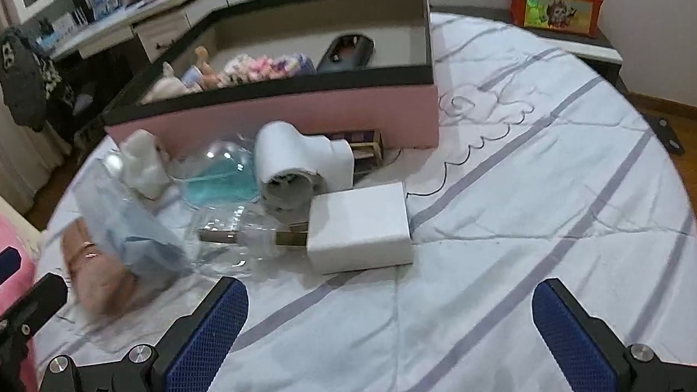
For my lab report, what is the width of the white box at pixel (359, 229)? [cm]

4.9 cm

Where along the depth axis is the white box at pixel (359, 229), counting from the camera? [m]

0.160 m

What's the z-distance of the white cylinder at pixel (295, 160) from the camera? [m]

0.161 m

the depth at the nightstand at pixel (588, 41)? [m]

0.985 m

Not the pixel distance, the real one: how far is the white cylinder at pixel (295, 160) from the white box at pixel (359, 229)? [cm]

4.5 cm

